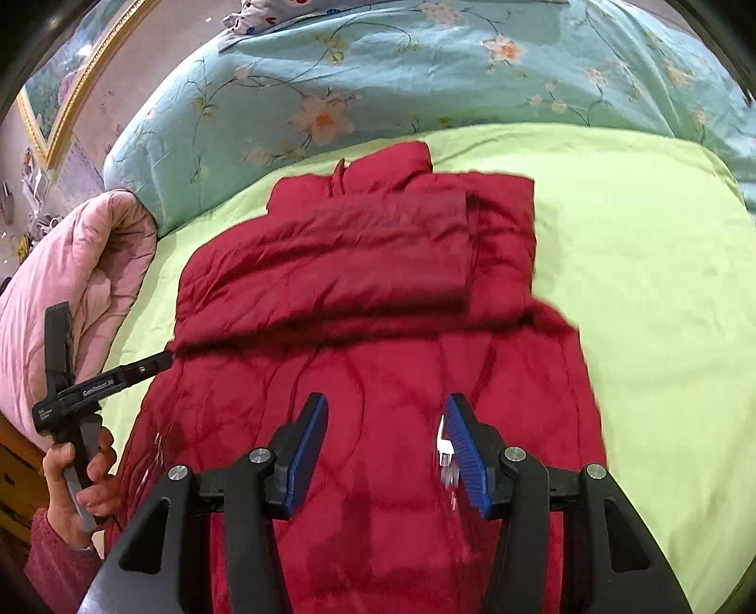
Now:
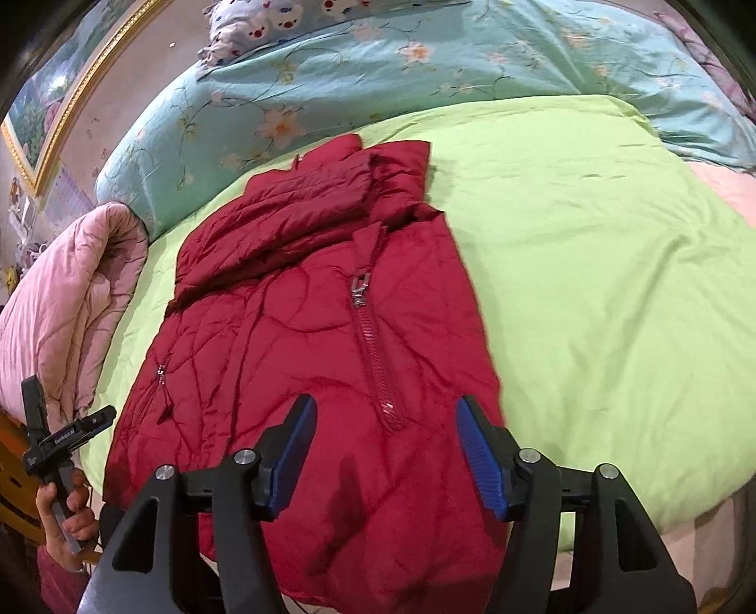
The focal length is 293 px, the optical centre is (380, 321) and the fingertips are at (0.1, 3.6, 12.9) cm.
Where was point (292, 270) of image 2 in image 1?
[336, 359]
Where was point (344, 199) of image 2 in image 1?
[433, 276]
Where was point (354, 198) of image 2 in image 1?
[450, 278]
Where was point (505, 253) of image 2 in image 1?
[639, 400]
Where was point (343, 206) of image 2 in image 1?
[431, 289]
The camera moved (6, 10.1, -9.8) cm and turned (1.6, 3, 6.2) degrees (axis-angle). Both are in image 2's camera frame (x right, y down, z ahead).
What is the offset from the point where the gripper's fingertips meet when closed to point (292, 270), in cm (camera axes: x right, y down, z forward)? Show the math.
In image 1: (336, 359)
Lens distortion: small
Without the rotation = (336, 359) rotated by (-1.6, -3, -6.2) degrees = (325, 373)
Shift in y = 373 - 270 = 103 px
Pixels from centre = 373 - 321 = 52 px
Depth = (focal length * move down - pixels from centre * move ahead) / shift = (293 * 10.1 - 52 * (-9.8)) / 103 = (2959.3 - (-509.6)) / 103 = 3468.9 / 103 = 33.7 cm
Right of the camera: about -10.6 cm
Down from the camera: about -6.1 cm
From the fingertips = (right, down, depth) - fingertips = (-10.6, -6.1, 33.7) - (0.1, 3.6, 12.9) = (-10.7, -9.7, 20.8) cm
Between the fingers? no
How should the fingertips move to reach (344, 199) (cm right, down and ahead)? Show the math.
In image 1: (433, 276)
Lens distortion: too large to triangulate
Depth by eye: about 28.9 cm
Right of the camera: about -3.8 cm
Down from the camera: about -12.9 cm
From the fingertips = (right, down, depth) - fingertips = (-3.8, -12.9, 28.9) - (0.1, 3.6, 12.9) = (-3.9, -16.5, 16.0) cm
Between the fingers? no
